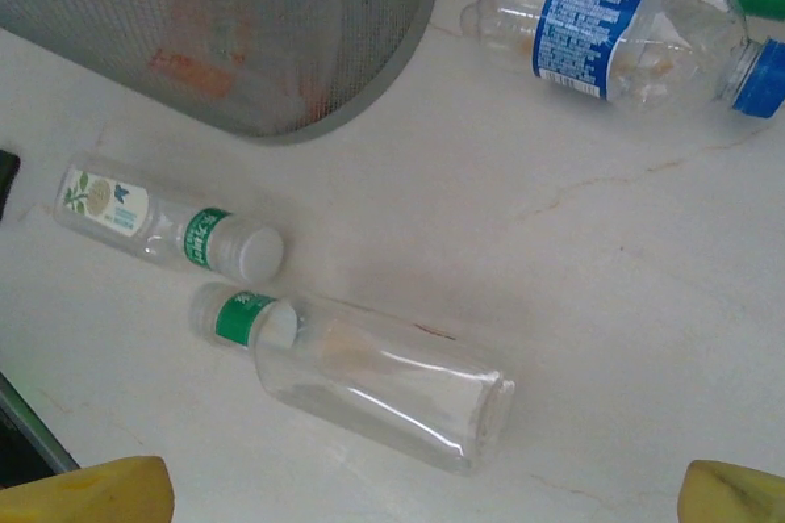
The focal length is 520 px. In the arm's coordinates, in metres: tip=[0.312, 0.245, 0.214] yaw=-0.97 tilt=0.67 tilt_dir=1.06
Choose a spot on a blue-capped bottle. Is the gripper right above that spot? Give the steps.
Blue-capped bottle: at (638, 46)
Going straight down, the gripper lands at: (545, 404)
Gap right in the picture ~ 0.051 m
Gap up in the picture ~ 0.163 m
Picture right, in the arm's axes = (cos(yaw), sin(yaw)) = (cos(-0.97), sin(-0.97)) = (0.565, -0.825)
Picture up, in the arm's axes = (-sin(yaw), cos(yaw)) = (0.825, 0.565)
Move = gap right * picture right + gap up * picture up = 0.051 * (0.565, -0.825) + 0.163 * (0.825, 0.565) = (0.163, 0.050) m
New position = tip + move = (0.312, 0.245) + (0.163, 0.050) = (0.475, 0.295) m
Distance to move = sqrt(0.163**2 + 0.050**2) = 0.170 m
Lined up (within 0.02 m)? 0.170 >= 0.02, so no
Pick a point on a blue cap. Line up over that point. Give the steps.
Blue cap: at (781, 62)
Going straight down, the gripper lands at: (545, 404)
Gap right in the picture ~ 0.108 m
Gap up in the picture ~ 0.150 m
Picture right, in the arm's axes = (cos(yaw), sin(yaw)) = (cos(-0.97), sin(-0.97)) = (0.565, -0.825)
Picture up, in the arm's axes = (-sin(yaw), cos(yaw)) = (0.825, 0.565)
Move = gap right * picture right + gap up * picture up = 0.108 * (0.565, -0.825) + 0.150 * (0.825, 0.565) = (0.185, -0.004) m
New position = tip + move = (0.312, 0.245) + (0.185, -0.004) = (0.497, 0.241) m
Distance to move = sqrt(0.185**2 + (-0.004)**2) = 0.185 m
Lined up before the move (within 0.02 m)? 0.185 >= 0.02, so no
